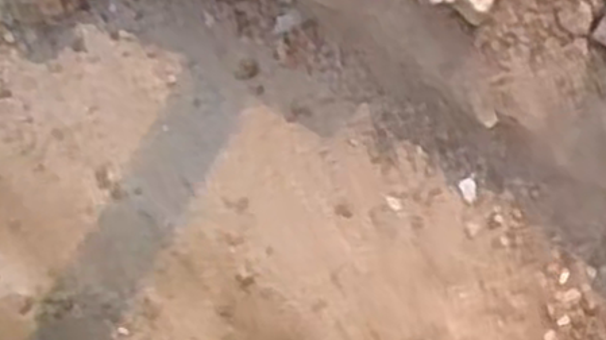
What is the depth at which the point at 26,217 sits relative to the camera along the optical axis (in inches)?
30.99

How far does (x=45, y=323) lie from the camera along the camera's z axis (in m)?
0.78

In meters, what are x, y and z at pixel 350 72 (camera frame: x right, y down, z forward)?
(0.033, -0.068, 0.731)

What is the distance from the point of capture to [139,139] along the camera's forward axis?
2.535 feet

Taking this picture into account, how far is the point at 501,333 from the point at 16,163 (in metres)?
0.37

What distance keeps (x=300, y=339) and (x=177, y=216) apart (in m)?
0.12

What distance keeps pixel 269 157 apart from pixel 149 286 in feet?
0.42

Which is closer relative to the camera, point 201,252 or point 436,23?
point 436,23

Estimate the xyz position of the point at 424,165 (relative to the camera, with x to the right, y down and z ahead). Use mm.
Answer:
(85, -3, 736)

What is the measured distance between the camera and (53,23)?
2.506ft

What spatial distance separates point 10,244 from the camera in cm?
79.0

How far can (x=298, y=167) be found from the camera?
750 mm

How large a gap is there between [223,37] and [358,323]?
8.88 inches

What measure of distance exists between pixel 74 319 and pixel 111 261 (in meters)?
0.05

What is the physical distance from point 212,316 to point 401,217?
15.7 centimetres

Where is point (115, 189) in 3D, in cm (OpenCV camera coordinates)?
(-13.4, 1.4, 77.6)

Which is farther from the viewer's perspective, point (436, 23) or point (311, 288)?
point (311, 288)

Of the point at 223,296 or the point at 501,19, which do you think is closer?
the point at 501,19

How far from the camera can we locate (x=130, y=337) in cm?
77.4

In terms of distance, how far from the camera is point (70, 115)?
77.6 cm

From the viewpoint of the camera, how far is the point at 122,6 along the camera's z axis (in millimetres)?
763
